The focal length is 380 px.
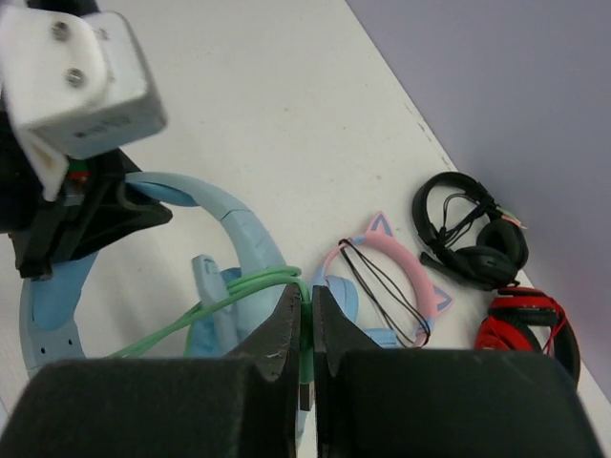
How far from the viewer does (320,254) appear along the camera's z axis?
521 millimetres

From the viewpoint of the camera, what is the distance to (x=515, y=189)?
23.31 inches

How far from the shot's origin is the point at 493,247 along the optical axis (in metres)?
0.59

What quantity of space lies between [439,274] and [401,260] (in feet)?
0.24

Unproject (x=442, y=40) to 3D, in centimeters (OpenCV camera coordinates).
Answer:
(20.8, -30.1, 58.6)

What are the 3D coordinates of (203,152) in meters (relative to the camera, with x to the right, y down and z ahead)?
(-0.145, -0.108, 0.510)

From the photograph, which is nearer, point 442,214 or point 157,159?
point 157,159

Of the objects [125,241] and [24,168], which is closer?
[24,168]

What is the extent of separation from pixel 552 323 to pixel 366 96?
1.491ft

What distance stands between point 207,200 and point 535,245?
0.58 meters

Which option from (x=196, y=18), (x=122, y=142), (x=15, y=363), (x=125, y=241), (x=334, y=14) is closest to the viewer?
(x=122, y=142)

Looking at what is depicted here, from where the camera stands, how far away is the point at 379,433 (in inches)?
1.18

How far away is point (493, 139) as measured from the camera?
588 mm

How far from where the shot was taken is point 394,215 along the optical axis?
58.6 cm

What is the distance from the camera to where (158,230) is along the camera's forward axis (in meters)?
0.46

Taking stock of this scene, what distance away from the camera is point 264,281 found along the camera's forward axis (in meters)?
0.18

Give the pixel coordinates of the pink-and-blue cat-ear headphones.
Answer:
(382, 276)

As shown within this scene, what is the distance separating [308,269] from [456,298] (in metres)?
0.24
